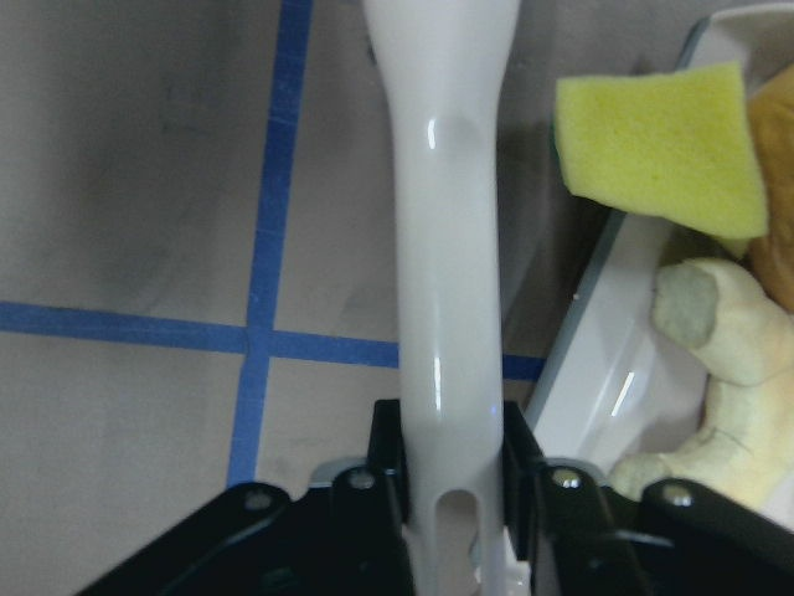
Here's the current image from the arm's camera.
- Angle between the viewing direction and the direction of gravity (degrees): 15
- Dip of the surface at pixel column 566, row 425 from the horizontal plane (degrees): 6
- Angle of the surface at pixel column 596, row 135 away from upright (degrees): 67
